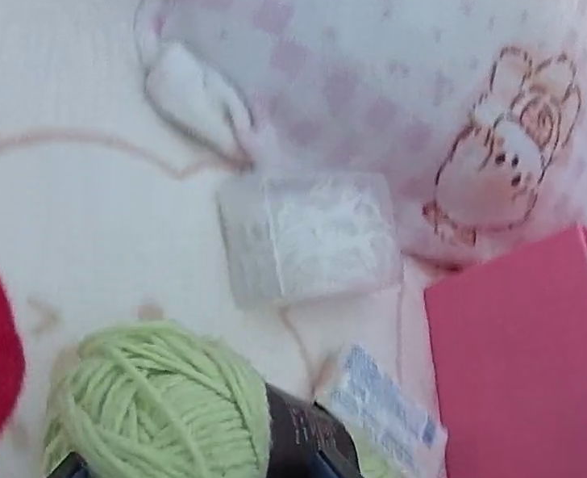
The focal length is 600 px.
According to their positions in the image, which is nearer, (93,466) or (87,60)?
(93,466)

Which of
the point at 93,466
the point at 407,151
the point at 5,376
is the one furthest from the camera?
the point at 407,151

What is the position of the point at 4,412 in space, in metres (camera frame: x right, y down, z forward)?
(-0.093, 0.055, 0.173)

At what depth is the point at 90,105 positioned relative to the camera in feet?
0.799

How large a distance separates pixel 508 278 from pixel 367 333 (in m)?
0.084

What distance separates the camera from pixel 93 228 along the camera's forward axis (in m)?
0.224

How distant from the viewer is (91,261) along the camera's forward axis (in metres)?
0.218

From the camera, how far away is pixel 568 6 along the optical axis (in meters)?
0.311

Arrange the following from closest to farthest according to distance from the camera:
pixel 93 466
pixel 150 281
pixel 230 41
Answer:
pixel 93 466, pixel 150 281, pixel 230 41

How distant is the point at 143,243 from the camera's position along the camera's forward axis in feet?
0.778

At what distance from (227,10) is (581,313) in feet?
0.719

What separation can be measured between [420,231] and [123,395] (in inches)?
10.02

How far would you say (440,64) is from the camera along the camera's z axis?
29.0cm

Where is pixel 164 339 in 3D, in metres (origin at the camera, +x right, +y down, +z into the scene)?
(-0.030, 0.023, 0.137)

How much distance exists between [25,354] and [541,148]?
0.309m

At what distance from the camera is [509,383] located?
0.980ft

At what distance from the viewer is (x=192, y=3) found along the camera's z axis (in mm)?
270

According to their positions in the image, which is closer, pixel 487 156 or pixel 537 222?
pixel 487 156

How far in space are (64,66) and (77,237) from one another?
0.081 m

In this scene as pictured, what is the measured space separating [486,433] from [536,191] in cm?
15.7

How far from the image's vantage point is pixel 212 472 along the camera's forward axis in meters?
0.124

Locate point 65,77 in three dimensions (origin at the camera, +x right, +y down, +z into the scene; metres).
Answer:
(-0.094, -0.071, 0.239)

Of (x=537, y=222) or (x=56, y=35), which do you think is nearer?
(x=56, y=35)
